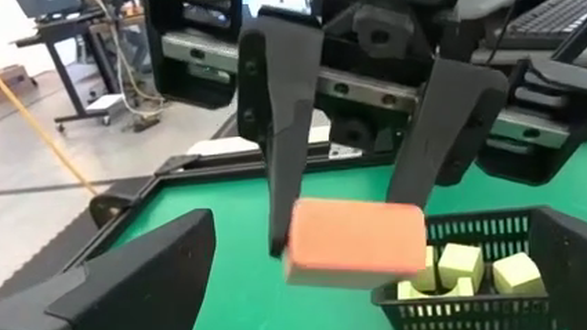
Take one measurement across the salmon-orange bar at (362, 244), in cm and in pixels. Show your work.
Actual size ≈ 4.2 cm
Edge pixels: (289, 240), (425, 249)
Size in pixels = √((425 - 289)² + (249 - 240)²) = 136 px
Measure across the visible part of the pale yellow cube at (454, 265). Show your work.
Actual size ≈ 4.2 cm
Edge pixels: (438, 264), (483, 268)
Size in pixels = √((483 - 438)² + (268 - 264)²) = 45 px
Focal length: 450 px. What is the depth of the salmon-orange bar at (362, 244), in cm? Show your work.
Distance from the camera = focal length × actual size / size in pixels = 450 × 4.2 / 136 = 13.9 cm
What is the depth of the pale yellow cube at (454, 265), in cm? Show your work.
Distance from the camera = focal length × actual size / size in pixels = 450 × 4.2 / 45 = 42.0 cm
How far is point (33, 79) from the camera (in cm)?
505.9
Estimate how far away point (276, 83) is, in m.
0.171
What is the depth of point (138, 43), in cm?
475.4
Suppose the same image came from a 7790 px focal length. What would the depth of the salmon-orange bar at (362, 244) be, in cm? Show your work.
Distance from the camera = focal length × actual size / size in pixels = 7790 × 4.2 / 136 = 240.6 cm
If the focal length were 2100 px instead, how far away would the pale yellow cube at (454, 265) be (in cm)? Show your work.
Distance from the camera = focal length × actual size / size in pixels = 2100 × 4.2 / 45 = 196.0 cm
